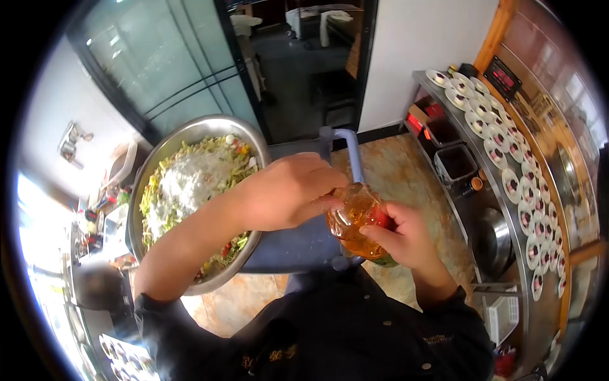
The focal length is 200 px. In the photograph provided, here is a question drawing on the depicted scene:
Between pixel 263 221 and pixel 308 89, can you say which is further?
pixel 308 89

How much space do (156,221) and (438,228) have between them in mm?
2003

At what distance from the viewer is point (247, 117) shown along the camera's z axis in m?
1.263

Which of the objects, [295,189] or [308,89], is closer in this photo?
[295,189]

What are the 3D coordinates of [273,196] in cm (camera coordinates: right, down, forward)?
(-4.4, 0.3, 19.6)

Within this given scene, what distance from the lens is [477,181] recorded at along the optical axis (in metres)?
1.279

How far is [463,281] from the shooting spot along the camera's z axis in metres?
1.386

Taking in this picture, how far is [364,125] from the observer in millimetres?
1826

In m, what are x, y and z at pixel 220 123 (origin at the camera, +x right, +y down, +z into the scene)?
(-0.371, -0.271, 0.654)

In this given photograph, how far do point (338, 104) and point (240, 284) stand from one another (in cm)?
192.7

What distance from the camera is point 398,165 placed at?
1.854m

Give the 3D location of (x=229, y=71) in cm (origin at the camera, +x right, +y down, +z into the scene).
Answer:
(-54.3, -76.0, 95.3)

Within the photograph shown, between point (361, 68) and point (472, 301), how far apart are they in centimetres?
239.1

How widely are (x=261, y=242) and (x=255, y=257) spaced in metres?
0.061

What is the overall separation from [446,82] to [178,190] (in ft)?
6.079

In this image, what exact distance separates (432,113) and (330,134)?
147.0cm

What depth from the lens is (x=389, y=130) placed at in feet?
6.624

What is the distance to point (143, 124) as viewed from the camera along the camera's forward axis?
0.948 m

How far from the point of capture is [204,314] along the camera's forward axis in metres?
1.327

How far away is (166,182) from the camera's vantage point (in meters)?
0.511
